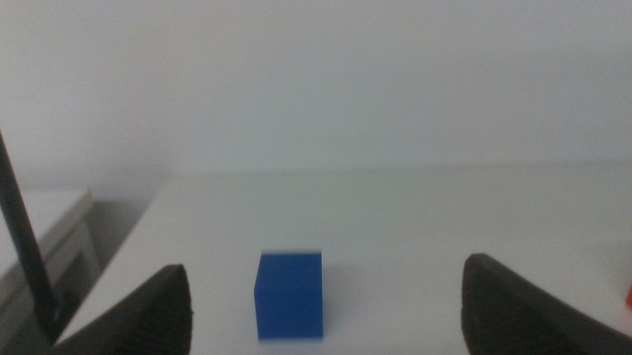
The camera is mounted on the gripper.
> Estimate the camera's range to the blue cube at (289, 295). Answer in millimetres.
320 millimetres.
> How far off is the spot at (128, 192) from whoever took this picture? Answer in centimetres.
65.2 centimetres or so.
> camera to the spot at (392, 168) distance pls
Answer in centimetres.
64.8 centimetres, roughly.
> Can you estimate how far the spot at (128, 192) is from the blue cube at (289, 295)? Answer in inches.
That's roughly 16.6 inches.
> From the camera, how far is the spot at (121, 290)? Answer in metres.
Around 0.421 metres.
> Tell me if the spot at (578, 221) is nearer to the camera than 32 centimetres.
no
